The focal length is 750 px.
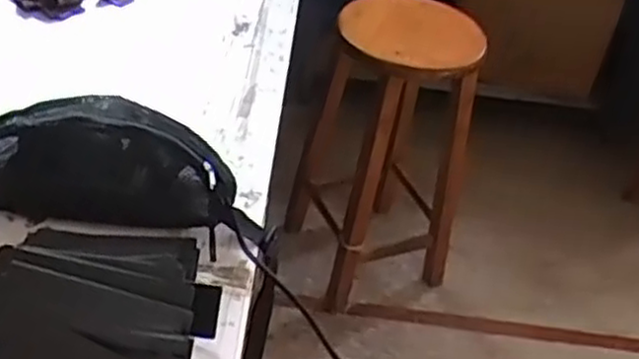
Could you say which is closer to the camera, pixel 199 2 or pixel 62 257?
pixel 62 257

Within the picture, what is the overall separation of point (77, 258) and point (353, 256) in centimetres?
104.5

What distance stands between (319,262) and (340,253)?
6.19 inches

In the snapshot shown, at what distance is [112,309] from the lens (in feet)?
1.953

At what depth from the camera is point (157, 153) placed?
71.2 centimetres

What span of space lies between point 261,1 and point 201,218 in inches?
18.74

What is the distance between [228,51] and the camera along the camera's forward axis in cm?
100.4

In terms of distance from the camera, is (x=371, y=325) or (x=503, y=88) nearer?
(x=371, y=325)

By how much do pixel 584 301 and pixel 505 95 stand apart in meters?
0.588

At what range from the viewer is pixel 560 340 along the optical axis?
5.597ft

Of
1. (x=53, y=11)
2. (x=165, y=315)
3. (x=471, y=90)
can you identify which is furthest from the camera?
(x=471, y=90)

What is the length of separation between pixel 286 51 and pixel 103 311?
51.1cm

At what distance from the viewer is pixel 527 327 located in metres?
1.712

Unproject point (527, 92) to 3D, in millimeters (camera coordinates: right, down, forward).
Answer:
(561, -237, 2050)

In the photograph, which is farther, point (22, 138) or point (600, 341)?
point (600, 341)

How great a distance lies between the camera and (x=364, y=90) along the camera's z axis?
223.2 cm

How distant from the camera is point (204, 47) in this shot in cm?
99.6

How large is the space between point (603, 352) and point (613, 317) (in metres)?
0.210

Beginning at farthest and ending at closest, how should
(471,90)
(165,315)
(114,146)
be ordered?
(471,90) → (114,146) → (165,315)

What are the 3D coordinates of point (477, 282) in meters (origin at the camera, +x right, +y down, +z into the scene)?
(0.371, 0.242, 1.794)

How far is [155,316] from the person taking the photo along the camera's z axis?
0.593 m

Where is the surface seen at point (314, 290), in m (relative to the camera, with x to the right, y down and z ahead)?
(-0.013, 0.254, 1.735)

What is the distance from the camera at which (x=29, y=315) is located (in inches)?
23.11
